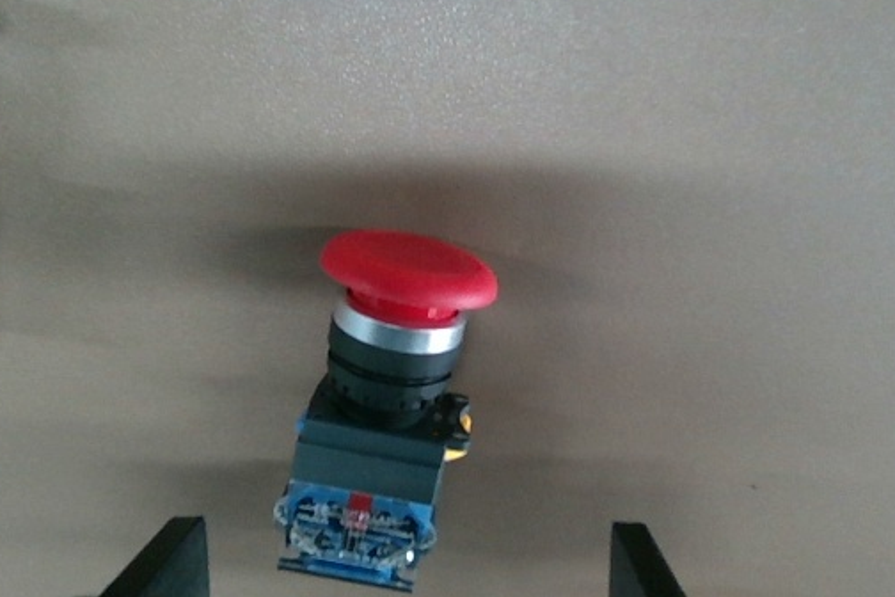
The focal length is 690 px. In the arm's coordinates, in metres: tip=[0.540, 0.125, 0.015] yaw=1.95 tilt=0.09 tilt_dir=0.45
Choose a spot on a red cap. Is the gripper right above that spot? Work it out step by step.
Red cap: at (403, 278)
Going straight down, the gripper lands at: (415, 539)
Error right in the image ~ 0.000 m
Error up in the image ~ 0.066 m
Image right, in the arm's axes = (cos(yaw), sin(yaw)) = (cos(1.95), sin(1.95)) = (-0.370, 0.929)
Image up, in the arm's axes = (-sin(yaw), cos(yaw)) = (-0.929, -0.370)
Move = error right * image right + error up * image up = 0.000 * (-0.370, 0.929) + 0.066 * (-0.929, -0.370) = (-0.061, -0.024) m
Goal = tip + move = (0.540, 0.125) + (-0.061, -0.024) = (0.479, 0.101) m
Length of the move = sqrt((-0.061)**2 + (-0.024)**2) = 0.066 m
Lined up (within 0.02 m)? 0.066 >= 0.02, so no
